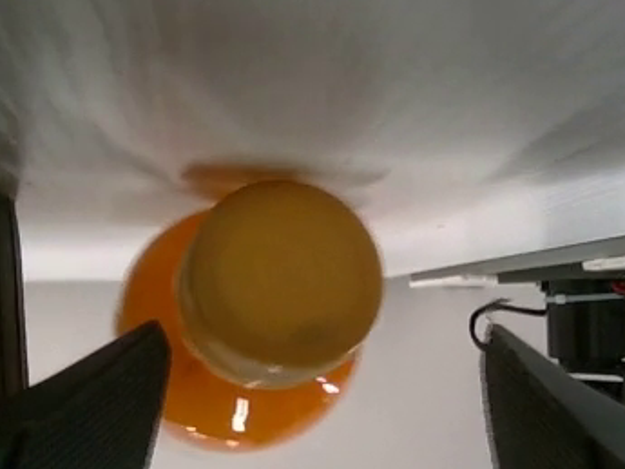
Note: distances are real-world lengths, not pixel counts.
Please determine how far apart the point at 575,76 and the point at 156,346 are. Tell me briefly. -> Roughly 0.096 m in a straight line.
Need to know the nearer one: the point at 482,6 or the point at 38,299. Tell me briefly. -> The point at 482,6 is in front.
Which is at a greater distance from the camera, the point at 91,87 or the point at 156,346? Tell me briefly. -> The point at 156,346 is deeper.
What's the camera depth reading for the point at 451,22? Tell me briefly. -> It's about 0.068 m away.
